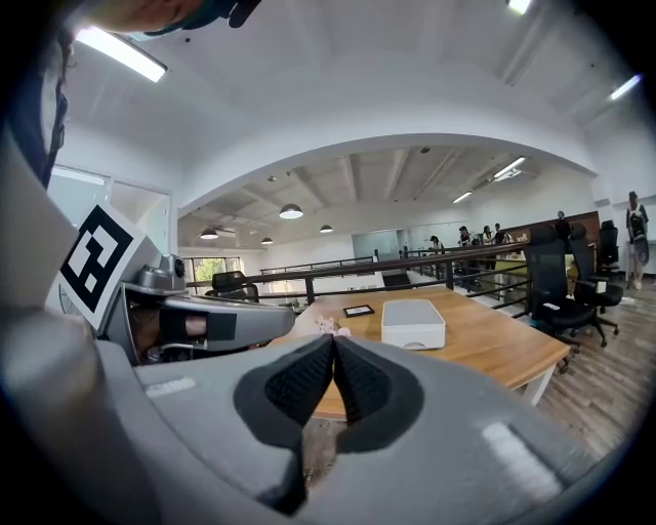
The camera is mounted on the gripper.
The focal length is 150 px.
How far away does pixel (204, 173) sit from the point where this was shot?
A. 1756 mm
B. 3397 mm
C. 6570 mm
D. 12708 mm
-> A
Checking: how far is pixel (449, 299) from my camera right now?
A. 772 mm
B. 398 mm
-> A
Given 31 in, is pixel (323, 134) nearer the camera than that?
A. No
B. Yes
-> A
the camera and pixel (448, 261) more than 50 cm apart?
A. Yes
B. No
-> A
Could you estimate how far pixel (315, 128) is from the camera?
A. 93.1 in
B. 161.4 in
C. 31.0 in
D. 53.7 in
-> D
